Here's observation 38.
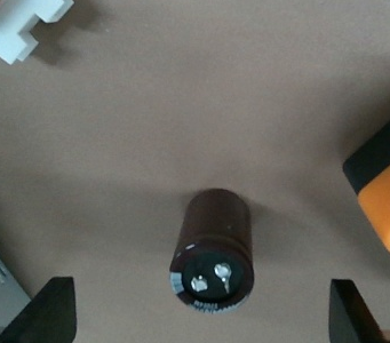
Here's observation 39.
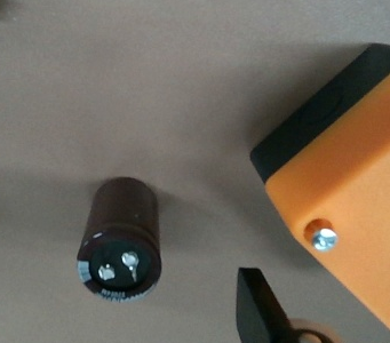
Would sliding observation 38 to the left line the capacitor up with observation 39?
yes
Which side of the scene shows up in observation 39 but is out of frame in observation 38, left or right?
right
